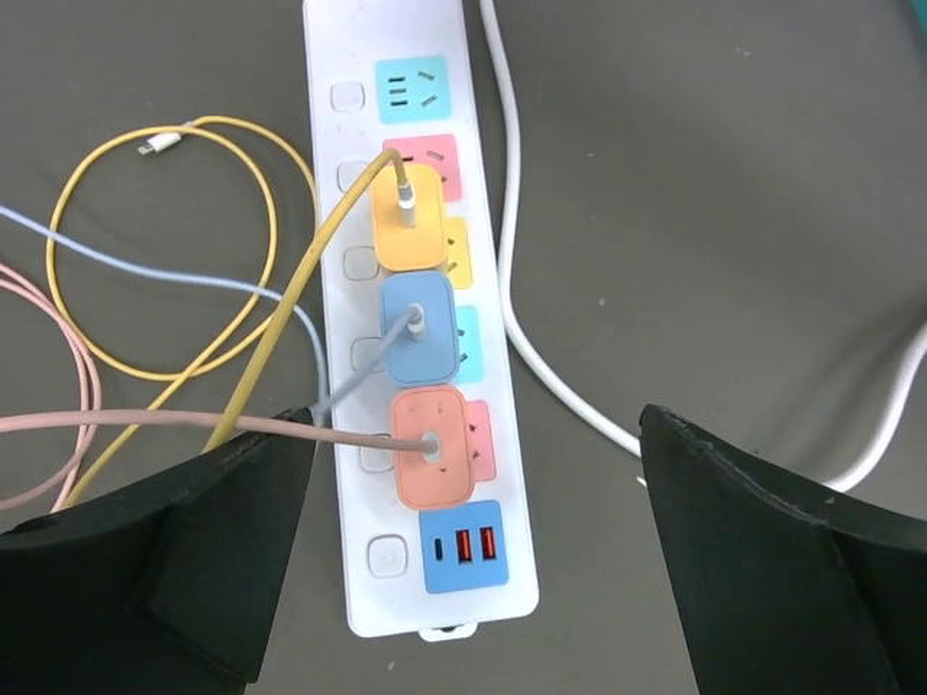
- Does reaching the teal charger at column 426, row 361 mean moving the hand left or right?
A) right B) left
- B)
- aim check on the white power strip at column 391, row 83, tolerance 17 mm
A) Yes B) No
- B)
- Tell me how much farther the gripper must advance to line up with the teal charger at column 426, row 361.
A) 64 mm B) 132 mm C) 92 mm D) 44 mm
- D)
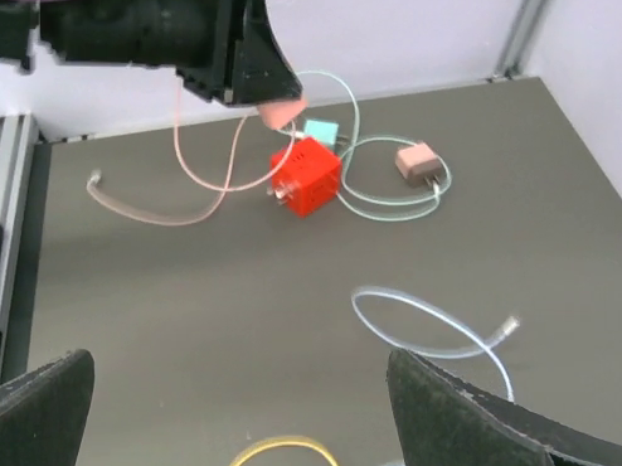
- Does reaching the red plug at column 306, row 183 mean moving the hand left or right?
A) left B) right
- B)
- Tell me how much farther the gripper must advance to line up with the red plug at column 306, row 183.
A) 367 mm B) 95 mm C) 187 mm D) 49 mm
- A)
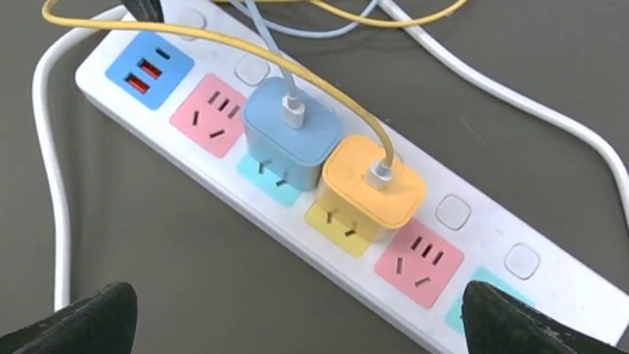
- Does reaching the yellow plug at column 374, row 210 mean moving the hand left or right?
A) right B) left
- A)
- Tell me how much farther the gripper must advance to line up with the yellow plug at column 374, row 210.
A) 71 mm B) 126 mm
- A)
